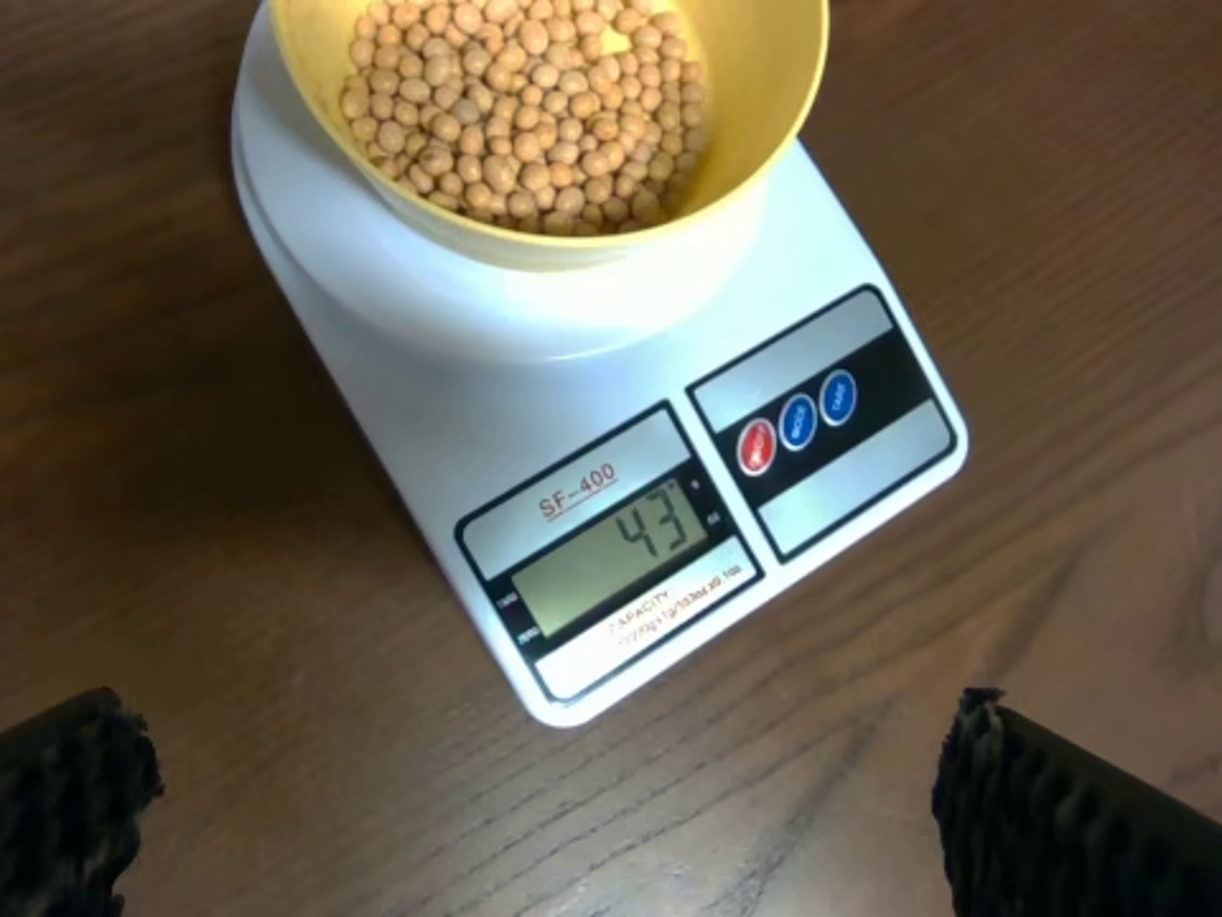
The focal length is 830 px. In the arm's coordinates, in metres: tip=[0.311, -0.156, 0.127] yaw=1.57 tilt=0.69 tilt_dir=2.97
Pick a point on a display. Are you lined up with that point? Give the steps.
Display: pixel (622, 548)
Going straight down, the gripper lands at: (479, 689)
Gap right in the image ≈ 0.035 m
Gap up in the image ≈ 0.037 m
Image right, in the arm's axes = (cos(yaw), sin(yaw)) = (cos(1.57), sin(1.57)) = (0.001, 1.000)
Image up, in the arm's axes = (-sin(yaw), cos(yaw)) = (-1.000, 0.001)
Move = gap right * image right + gap up * image up = 0.035 * (0.001, 1.000) + 0.037 * (-1.000, 0.001) = (-0.037, 0.035) m
Target = tip + move = (0.311, -0.156) + (-0.037, 0.035) = (0.274, -0.121) m
Distance to move = sqrt((-0.037)^2 + 0.035^2) = 0.051 m
Lined up (within 0.02 m)? 0.051 >= 0.02, so no
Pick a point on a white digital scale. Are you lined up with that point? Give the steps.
White digital scale: pixel (642, 459)
Going straight down, the gripper lands at: (479, 689)
Gap right in the image ≈ 0.040 m
Gap up in the image ≈ 0.061 m
Image right, in the arm's axes = (cos(yaw), sin(yaw)) = (cos(1.57), sin(1.57)) = (0.001, 1.000)
Image up, in the arm's axes = (-sin(yaw), cos(yaw)) = (-1.000, 0.001)
Move = gap right * image right + gap up * image up = 0.040 * (0.001, 1.000) + 0.061 * (-1.000, 0.001) = (-0.061, 0.040) m
Target = tip + move = (0.311, -0.156) + (-0.061, 0.040) = (0.250, -0.116) m
Distance to move = sqrt((-0.061)^2 + 0.040^2) = 0.073 m
Lined up (within 0.02 m)? 0.073 >= 0.02, so no
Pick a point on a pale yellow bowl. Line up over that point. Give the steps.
Pale yellow bowl: pixel (752, 49)
Going straight down, the gripper lands at: (479, 689)
Gap right in the image ≈ 0.058 m
Gap up in the image ≈ 0.154 m
Image right, in the arm's axes = (cos(yaw), sin(yaw)) = (cos(1.57), sin(1.57)) = (0.001, 1.000)
Image up, in the arm's axes = (-sin(yaw), cos(yaw)) = (-1.000, 0.001)
Move = gap right * image right + gap up * image up = 0.058 * (0.001, 1.000) + 0.154 * (-1.000, 0.001) = (-0.154, 0.058) m
Target = tip + move = (0.311, -0.156) + (-0.154, 0.058) = (0.157, -0.098) m
Distance to move = sqrt((-0.154)^2 + 0.058^2) = 0.165 m
Lined up before moving (within 0.02 m)? 0.165 >= 0.02, so no
